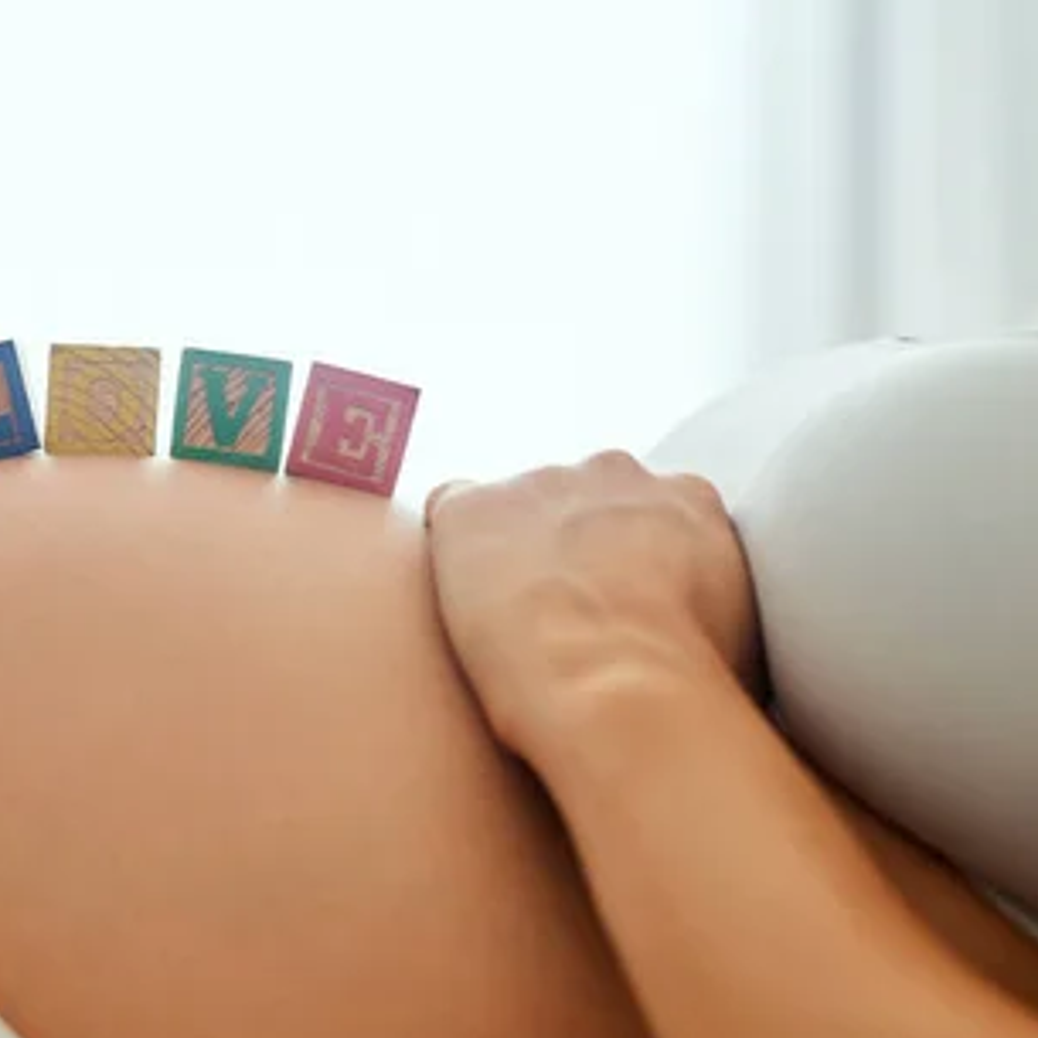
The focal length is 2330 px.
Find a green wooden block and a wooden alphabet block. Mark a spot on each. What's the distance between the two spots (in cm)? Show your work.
Green wooden block: pixel (233, 410), depth ~ 63.1 cm
Wooden alphabet block: pixel (352, 430), depth ~ 62.9 cm
Gap across the image ~ 3.3 cm
Depth gap = 63.1 - 62.9 = 0.2 cm
Distance = sqrt(gap across the image**2 + depth gap**2) = sqrt(3.3**2 + 0.2**2) = 3.3 cm
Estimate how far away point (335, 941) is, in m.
0.525
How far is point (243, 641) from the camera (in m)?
0.570
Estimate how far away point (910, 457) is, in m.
0.526
